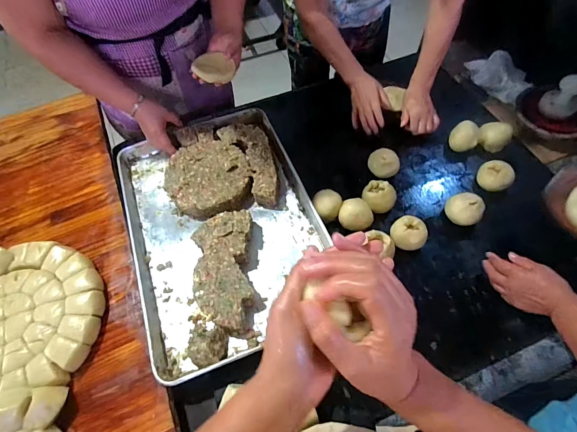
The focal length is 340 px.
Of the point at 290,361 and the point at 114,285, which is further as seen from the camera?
the point at 114,285

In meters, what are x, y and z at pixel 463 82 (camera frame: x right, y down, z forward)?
(0.520, -0.398, 1.004)

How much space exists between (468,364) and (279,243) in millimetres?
442

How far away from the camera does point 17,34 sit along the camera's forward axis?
68.8 centimetres

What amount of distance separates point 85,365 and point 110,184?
42.4cm

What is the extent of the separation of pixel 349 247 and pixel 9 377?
66.8 centimetres

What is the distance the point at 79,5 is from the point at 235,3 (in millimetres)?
330

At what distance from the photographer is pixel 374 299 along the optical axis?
241mm

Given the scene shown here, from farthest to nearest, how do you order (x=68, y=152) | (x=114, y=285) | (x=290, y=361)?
(x=68, y=152)
(x=114, y=285)
(x=290, y=361)

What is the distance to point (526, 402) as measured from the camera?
0.714 meters

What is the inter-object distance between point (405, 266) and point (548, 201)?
299 mm

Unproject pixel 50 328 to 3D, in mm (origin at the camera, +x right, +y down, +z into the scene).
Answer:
(-441, 210, 626)

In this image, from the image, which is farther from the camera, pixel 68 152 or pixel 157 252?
pixel 68 152

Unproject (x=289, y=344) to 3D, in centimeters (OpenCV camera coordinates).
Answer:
(0.1, 10.2, 26.6)

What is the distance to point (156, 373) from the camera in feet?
1.980

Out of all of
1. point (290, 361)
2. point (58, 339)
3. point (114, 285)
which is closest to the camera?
point (290, 361)

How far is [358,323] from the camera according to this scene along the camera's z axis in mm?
269

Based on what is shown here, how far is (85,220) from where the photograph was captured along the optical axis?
796 mm

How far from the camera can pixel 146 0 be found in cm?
71.5

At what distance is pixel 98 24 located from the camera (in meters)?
0.704

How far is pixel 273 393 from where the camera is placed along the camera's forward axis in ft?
0.853

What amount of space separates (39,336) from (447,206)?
86.1 cm

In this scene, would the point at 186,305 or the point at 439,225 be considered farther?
the point at 439,225
